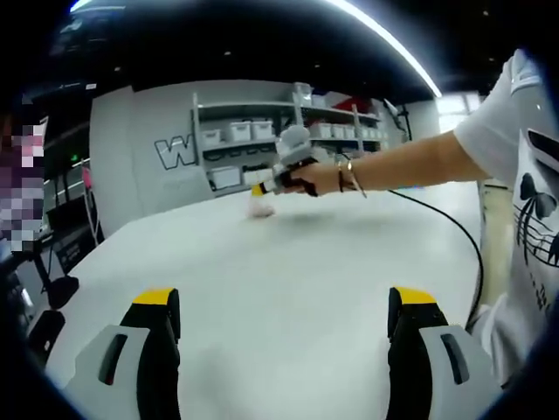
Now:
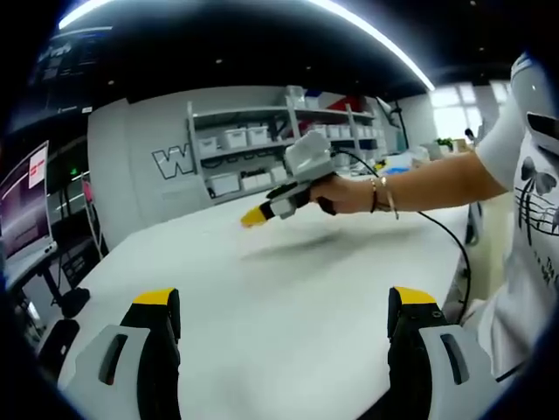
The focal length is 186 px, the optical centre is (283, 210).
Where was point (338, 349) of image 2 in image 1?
[368, 354]
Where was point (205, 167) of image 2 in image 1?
[207, 159]
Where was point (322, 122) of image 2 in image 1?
[327, 120]
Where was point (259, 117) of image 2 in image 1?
[265, 112]
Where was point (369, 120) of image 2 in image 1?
[374, 122]
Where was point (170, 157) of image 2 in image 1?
[172, 148]
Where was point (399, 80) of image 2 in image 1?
[406, 84]
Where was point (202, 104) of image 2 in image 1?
[207, 95]
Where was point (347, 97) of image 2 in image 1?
[353, 98]
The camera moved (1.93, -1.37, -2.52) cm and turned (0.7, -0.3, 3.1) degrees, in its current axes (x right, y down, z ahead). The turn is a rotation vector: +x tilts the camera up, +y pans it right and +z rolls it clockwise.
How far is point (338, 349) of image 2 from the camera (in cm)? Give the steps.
In image 1: (368, 354)
Lens distortion: too large to triangulate
Estimated depth ≈ 10.9 cm
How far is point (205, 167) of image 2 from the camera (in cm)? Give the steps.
In image 1: (207, 159)
Lens distortion: too large to triangulate
Estimated depth ≈ 260.8 cm
